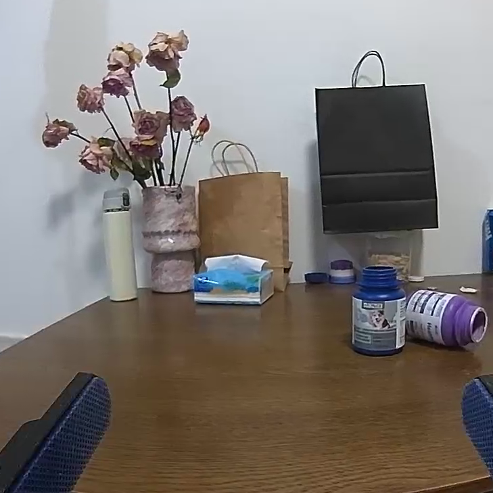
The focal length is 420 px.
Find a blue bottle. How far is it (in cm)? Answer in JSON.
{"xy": [379, 305], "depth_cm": 44.7}
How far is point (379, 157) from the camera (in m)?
0.840
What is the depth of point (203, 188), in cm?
94.2
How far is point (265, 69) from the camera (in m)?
0.940
